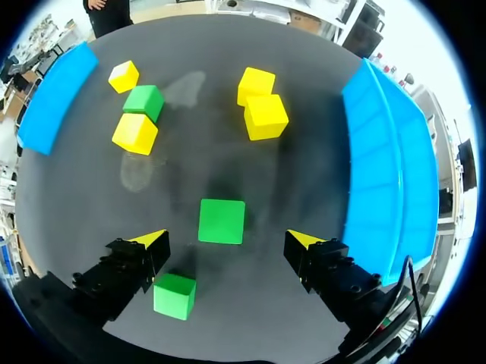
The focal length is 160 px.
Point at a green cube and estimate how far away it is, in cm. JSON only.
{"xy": [222, 218], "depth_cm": 10.1}
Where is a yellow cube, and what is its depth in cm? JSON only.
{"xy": [257, 83], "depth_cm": 12.5}
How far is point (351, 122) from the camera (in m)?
0.14
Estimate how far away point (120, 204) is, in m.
0.13
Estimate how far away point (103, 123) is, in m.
0.15
